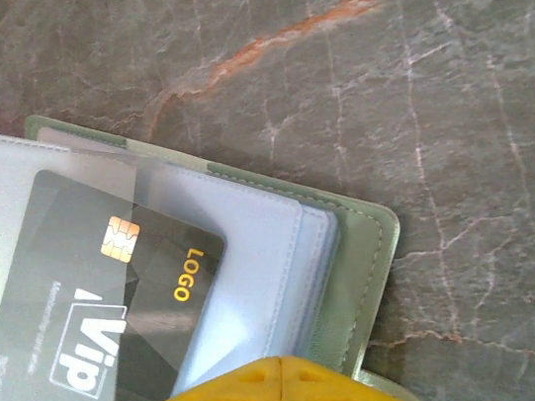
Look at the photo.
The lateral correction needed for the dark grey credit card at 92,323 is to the left.
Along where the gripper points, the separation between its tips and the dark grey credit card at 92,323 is 16 mm.
